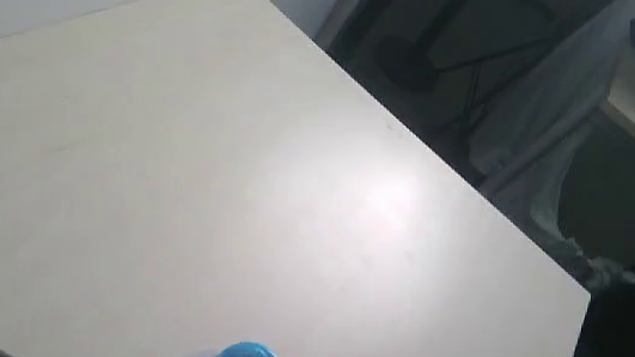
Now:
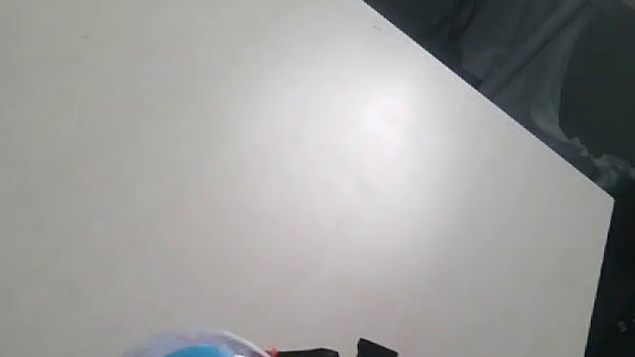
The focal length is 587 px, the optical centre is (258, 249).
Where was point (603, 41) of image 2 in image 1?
[600, 152]
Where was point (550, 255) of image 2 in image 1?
[528, 339]
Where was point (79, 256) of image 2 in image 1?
[121, 292]
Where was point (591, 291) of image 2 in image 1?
out of view
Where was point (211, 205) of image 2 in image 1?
[233, 261]
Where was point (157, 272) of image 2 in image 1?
[183, 312]
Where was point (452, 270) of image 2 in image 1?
[438, 341]
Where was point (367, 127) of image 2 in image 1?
[373, 209]
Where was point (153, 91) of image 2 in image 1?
[194, 162]
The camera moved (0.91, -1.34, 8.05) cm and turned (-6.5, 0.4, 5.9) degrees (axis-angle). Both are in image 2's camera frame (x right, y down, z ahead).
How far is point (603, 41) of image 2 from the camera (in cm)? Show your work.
In image 1: (600, 152)
Lens distortion: small
With the camera's turn undone = (600, 152) rotated by (6.5, -0.4, -5.9) degrees = (589, 47)
Parallax in x = 589 - 603 = -14 px
Pixels from centre = 589 - 258 = 331 px
Depth = (focal length · move right - pixels from centre · move ahead) / parallax = (587 · 0.91 - 331 · 8.05) / (-14) = (534.17 - 2664.55) / (-14) = -2130.38 / (-14) = 152.2 cm
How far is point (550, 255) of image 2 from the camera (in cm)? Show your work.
In image 1: (528, 339)
Lens distortion: small
With the camera's turn undone = (528, 339) rotated by (6.5, -0.4, -5.9) degrees = (525, 244)
Parallax in x = 525 - 550 = -25 px
Pixels from centre = 525 - 258 = 267 px
Depth = (focal length · move right - pixels from centre · move ahead) / parallax = (587 · 0.91 - 267 · 8.05) / (-25) = (534.17 - 2149.35) / (-25) = -1615.18 / (-25) = 64.6 cm
